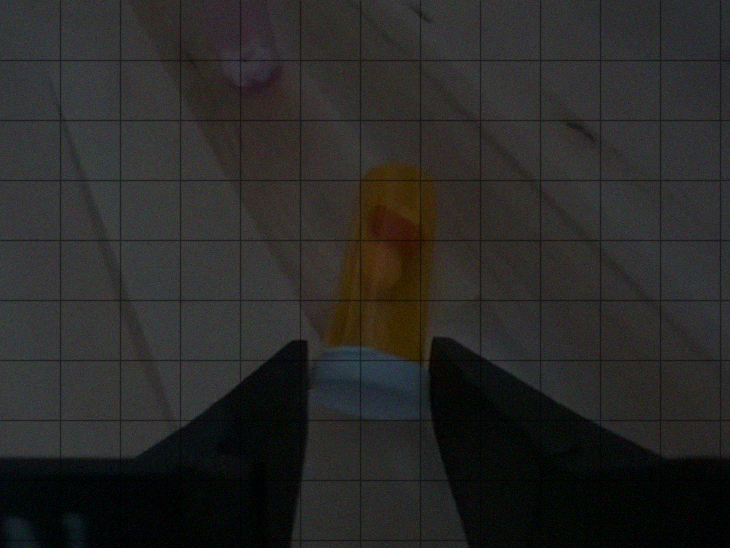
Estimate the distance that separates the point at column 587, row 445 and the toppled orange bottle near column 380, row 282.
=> Going straight from the point at column 587, row 445 to the toppled orange bottle near column 380, row 282 covers 6.1 centimeters.
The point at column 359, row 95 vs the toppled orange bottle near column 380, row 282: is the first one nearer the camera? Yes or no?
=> no
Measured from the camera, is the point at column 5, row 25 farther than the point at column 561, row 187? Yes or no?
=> yes
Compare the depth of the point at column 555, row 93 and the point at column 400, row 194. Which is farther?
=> Of the point at column 555, row 93 and the point at column 400, row 194, the camera is farther from the point at column 555, row 93.
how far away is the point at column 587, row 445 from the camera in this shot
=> The point at column 587, row 445 is at a depth of 6.3 centimeters.
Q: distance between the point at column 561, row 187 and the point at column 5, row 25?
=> The segment joining the point at column 561, row 187 and the point at column 5, row 25 has a length of 24.6 centimeters.
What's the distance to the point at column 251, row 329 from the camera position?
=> The camera is separated from the point at column 251, row 329 by 13.4 centimeters.
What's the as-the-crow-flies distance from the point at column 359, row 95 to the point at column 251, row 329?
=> The vector from the point at column 359, row 95 to the point at column 251, row 329 has a length of 8.9 centimeters.
